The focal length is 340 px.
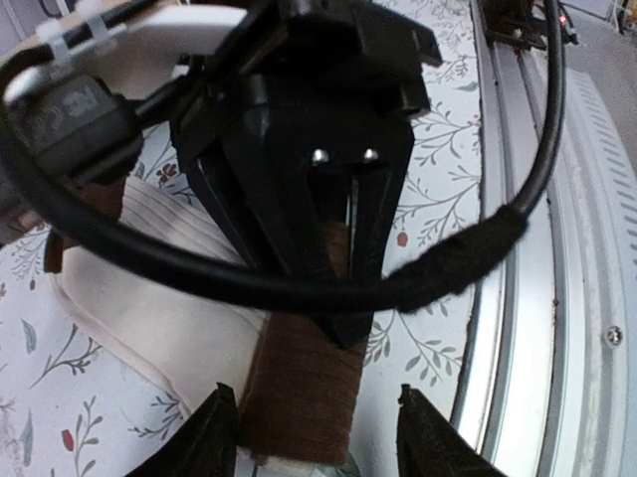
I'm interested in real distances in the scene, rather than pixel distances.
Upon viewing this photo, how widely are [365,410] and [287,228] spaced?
3.08 inches

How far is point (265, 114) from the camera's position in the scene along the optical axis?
82 mm

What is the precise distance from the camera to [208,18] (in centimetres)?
7.5

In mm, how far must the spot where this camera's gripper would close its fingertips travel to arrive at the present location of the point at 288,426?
11

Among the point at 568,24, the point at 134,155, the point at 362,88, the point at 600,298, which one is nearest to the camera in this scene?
the point at 134,155

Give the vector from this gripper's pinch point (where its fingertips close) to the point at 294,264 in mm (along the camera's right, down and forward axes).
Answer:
(-7, -43, 5)

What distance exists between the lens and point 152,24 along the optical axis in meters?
0.067

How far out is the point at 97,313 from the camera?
146 mm

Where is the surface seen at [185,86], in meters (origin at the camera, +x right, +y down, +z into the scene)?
(-0.041, -0.046, 0.094)

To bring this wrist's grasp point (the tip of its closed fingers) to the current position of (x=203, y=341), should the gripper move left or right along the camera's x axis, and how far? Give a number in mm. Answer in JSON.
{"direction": "left", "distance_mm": 49}

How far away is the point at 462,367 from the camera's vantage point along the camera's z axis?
12.3cm

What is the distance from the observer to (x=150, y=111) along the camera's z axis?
89 mm

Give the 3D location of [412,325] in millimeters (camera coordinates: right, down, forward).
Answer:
(41, 38, 135)

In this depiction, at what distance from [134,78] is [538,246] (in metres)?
0.188

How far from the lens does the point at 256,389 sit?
9.9 cm

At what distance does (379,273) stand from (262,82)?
7.5cm

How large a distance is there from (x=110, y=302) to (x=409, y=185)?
0.554ft

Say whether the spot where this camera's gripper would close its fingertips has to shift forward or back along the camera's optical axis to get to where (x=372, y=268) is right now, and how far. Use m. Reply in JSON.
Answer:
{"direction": "forward", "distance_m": 0.024}

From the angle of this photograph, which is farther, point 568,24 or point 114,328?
point 568,24

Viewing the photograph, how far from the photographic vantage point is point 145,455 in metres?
0.109

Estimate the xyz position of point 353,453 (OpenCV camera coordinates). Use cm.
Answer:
(1.4, 8.2, 10.8)

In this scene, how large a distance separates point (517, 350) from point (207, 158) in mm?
146

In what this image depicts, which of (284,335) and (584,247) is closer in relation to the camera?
(284,335)

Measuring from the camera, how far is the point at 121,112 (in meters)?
0.067

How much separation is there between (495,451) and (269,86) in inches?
5.90

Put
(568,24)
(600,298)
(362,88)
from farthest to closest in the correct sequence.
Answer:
(568,24), (600,298), (362,88)

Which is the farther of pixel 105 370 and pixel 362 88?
pixel 105 370
